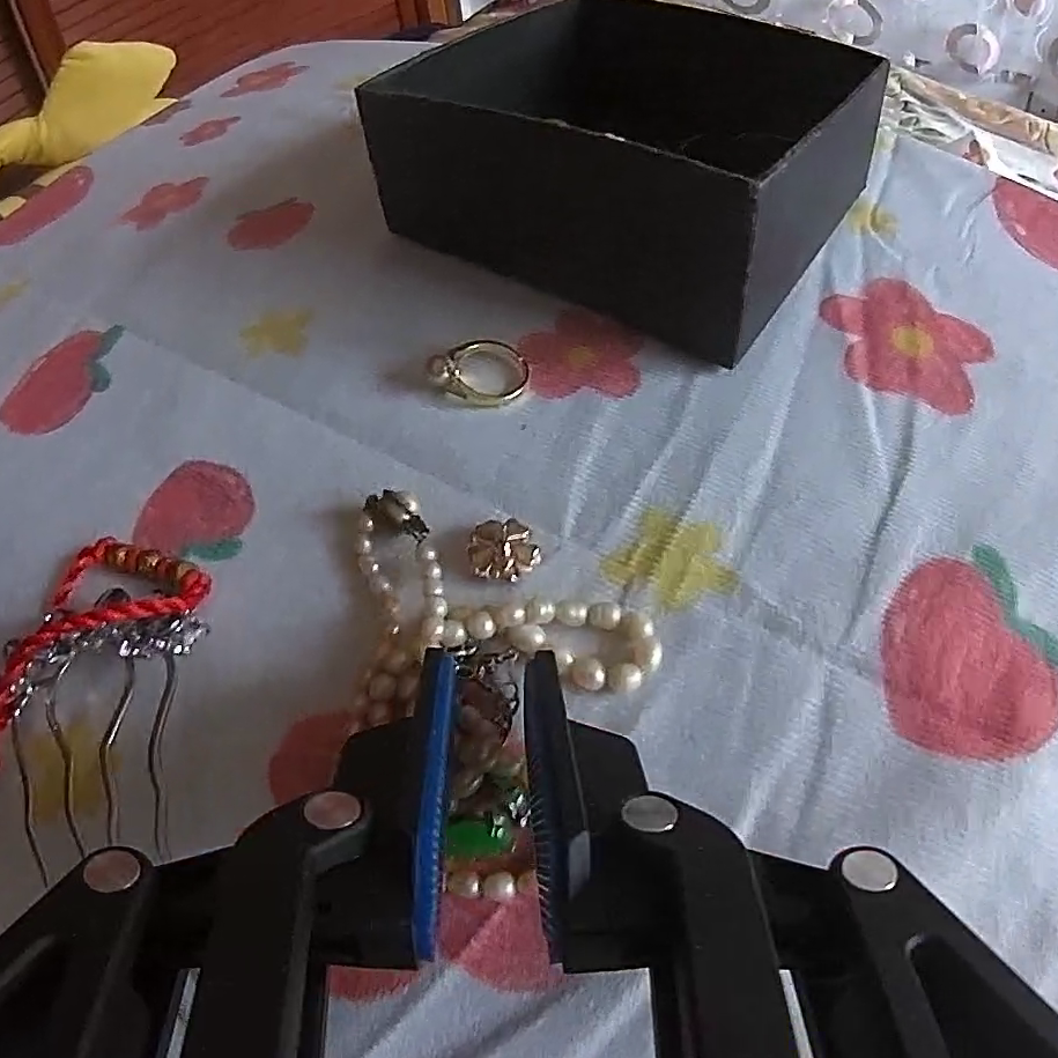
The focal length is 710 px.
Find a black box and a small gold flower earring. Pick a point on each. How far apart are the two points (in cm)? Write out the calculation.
Black box: pixel (609, 180), depth ≈ 15.5 cm
Small gold flower earring: pixel (502, 550), depth ≈ 15.0 cm
Gap in the image plane ≈ 9.0 cm
Depth gap = 15.5 - 15.0 = 0.5 cm
Distance = √(gap in the image plane² + depth gap²) = √(9.0² + 0.5²) = 9.0 cm
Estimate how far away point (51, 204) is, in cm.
31.5
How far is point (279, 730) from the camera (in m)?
0.134
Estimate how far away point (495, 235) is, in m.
0.198
